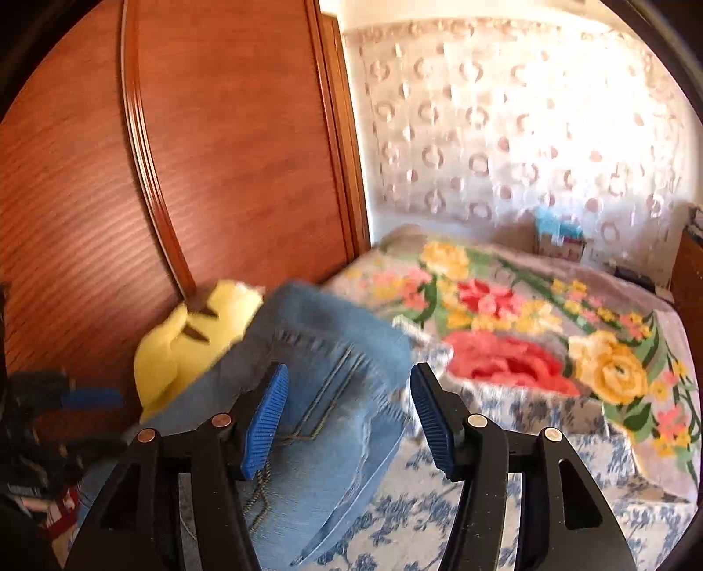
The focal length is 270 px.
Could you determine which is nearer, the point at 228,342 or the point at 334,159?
the point at 228,342

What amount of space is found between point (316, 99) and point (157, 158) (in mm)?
533

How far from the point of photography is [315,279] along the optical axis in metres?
0.912

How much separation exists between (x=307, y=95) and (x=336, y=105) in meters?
0.144

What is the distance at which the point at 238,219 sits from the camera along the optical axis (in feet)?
2.051

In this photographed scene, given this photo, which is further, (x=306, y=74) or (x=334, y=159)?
(x=334, y=159)

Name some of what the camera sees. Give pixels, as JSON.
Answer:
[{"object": "floral blanket", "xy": [527, 316]}]

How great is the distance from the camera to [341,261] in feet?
3.298

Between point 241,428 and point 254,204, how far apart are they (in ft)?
2.226

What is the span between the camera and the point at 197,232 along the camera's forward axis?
54.1 centimetres

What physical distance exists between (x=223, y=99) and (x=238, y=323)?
1.725 ft

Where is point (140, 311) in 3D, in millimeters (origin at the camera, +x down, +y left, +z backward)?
(19, 448, -479)

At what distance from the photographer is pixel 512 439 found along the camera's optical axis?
0.211 feet

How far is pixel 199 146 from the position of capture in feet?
1.548

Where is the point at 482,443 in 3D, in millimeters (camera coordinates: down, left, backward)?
(39, -37, -61)

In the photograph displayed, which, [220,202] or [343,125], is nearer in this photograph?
[220,202]

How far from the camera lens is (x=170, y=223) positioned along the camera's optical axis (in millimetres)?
478

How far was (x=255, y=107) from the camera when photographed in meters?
0.543
